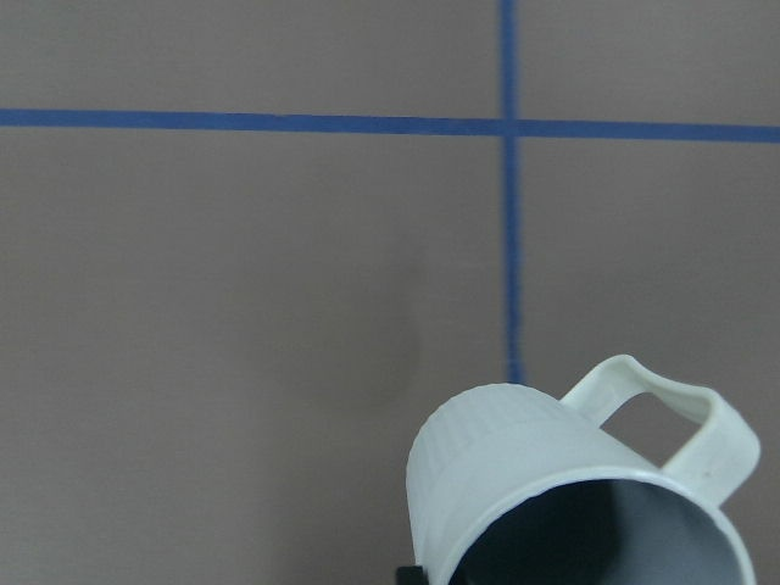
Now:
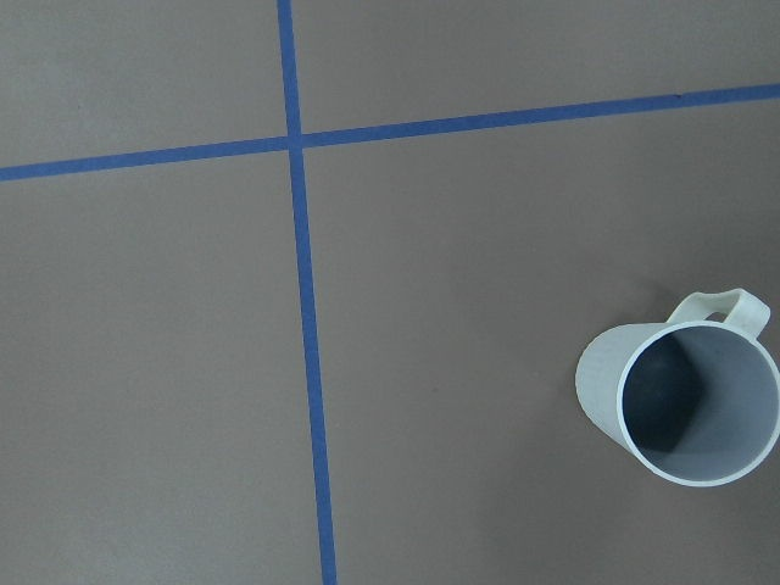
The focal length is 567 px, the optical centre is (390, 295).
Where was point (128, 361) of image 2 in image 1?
out of view
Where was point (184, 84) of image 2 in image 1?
out of view
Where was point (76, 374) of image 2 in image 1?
out of view
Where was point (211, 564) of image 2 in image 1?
out of view
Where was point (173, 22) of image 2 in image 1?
out of view
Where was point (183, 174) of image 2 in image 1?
out of view
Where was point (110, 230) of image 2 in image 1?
out of view
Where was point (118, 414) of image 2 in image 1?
out of view
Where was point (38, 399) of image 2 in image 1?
out of view
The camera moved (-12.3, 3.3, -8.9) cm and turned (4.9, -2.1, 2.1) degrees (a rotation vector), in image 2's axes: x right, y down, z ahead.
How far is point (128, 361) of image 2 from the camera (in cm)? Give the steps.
Match in image 1: out of view, so can't triangulate
Depth by eye ≈ 40.5 cm
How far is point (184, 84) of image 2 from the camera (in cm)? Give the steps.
Match in image 1: out of view, so can't triangulate
Depth by eye ≈ 41.0 cm
